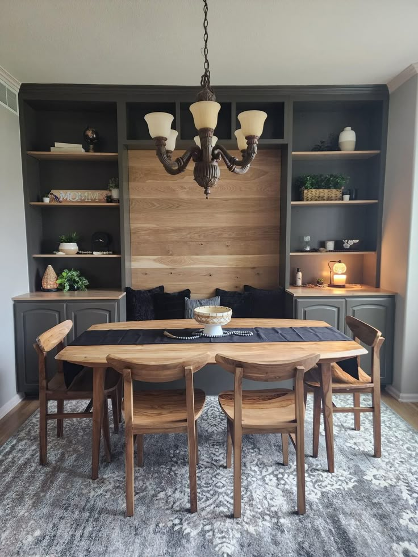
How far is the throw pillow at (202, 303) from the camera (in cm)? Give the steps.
Edges: (184, 307), (220, 305)
Physical span ≈ 34.6 cm
Span in the image = √((220 - 184)² + (307 - 305)²) = 36 px
Focal length ≈ 350 px
Distance from the camera = focal length × physical span / span in the image = 350 × 34.6 / 36 = 336.4 cm
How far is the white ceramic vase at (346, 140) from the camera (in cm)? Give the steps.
Edges: (347, 127), (347, 151)
Physical span ≈ 24.0 cm
Span in the image = 151 - 127 = 24 px
Distance from the camera = focal length × physical span / span in the image = 350 × 24.0 / 24 = 350.0 cm
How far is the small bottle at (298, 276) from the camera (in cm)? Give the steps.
Edges: (298, 267), (298, 286)
Physical span ≈ 19.7 cm
Span in the image = 286 - 267 = 19 px
Distance from the camera = focal length × physical span / span in the image = 350 × 19.7 / 19 = 362.9 cm
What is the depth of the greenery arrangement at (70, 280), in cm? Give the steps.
Edges: (56, 281), (88, 281)
Physical span ≈ 31.1 cm
Span in the image = 88 - 56 = 32 px
Distance from the camera = focal length × physical span / span in the image = 350 × 31.1 / 32 = 340.2 cm
